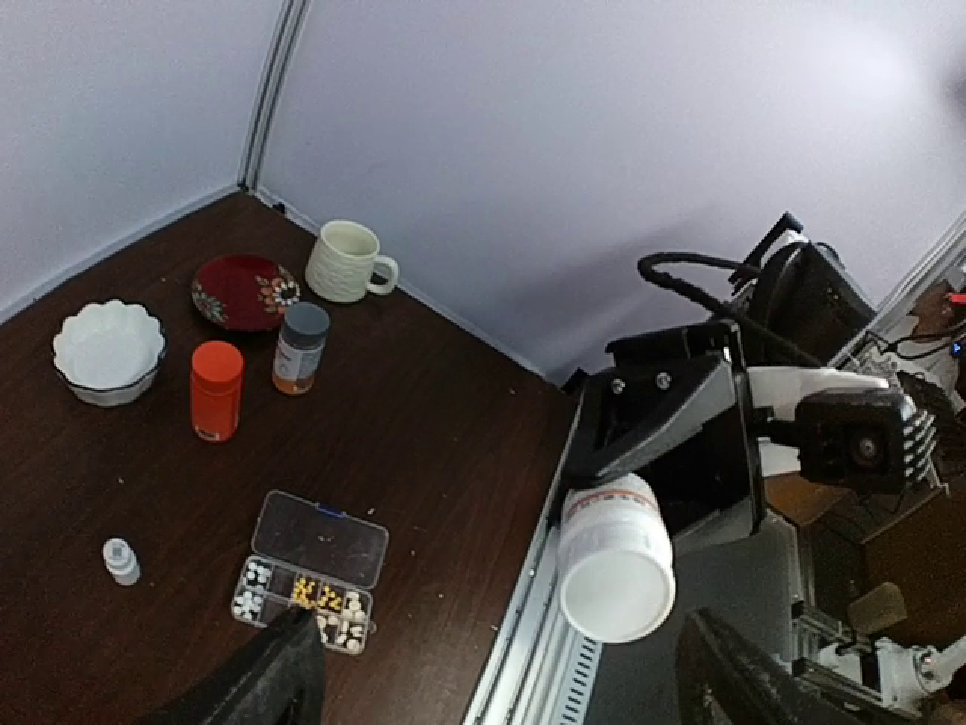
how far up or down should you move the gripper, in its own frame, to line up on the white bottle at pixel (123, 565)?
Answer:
down 19.0cm
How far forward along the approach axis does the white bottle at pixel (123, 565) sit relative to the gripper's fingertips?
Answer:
16.6cm
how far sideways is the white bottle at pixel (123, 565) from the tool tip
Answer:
left 31.5cm
